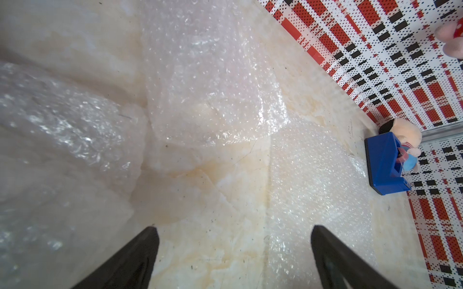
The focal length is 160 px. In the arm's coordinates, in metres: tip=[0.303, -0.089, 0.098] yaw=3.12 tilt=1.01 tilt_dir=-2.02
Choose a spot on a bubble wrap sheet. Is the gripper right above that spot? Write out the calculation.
Bubble wrap sheet: at (319, 193)
Where the gripper would land: (186, 228)
Gap right in the image ≈ 0.232 m
Gap up in the image ≈ 0.047 m
Image right, in the arm's axes = (cos(yaw), sin(yaw)) = (cos(3.12), sin(3.12)) = (-1.000, 0.022)
Image up, in the arm's axes = (-sin(yaw), cos(yaw)) = (-0.022, -1.000)
Move = gap right * image right + gap up * image up = 0.232 * (-1.000, 0.022) + 0.047 * (-0.022, -1.000) = (-0.233, -0.042) m
New position = tip + move = (0.303, -0.089) + (-0.233, -0.042) = (0.070, -0.131) m
Distance to move = sqrt((-0.233)^2 + (-0.042)^2) = 0.237 m
Lined up (within 0.02 m)? 0.237 >= 0.02, so no
